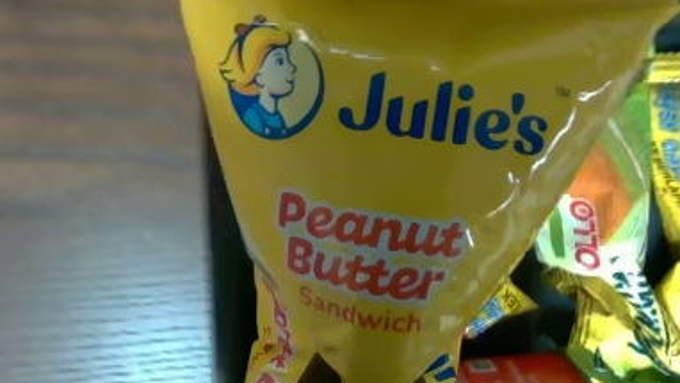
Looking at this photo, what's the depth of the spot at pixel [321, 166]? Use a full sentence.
Looking through the camera, the spot at pixel [321, 166] is about 82mm away.
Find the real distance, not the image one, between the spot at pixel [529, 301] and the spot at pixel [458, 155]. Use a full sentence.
The spot at pixel [458, 155] lies at a distance from the spot at pixel [529, 301] of about 123mm.
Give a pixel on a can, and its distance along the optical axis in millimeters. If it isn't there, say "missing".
missing
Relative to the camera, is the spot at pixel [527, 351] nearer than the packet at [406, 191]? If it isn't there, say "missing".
no
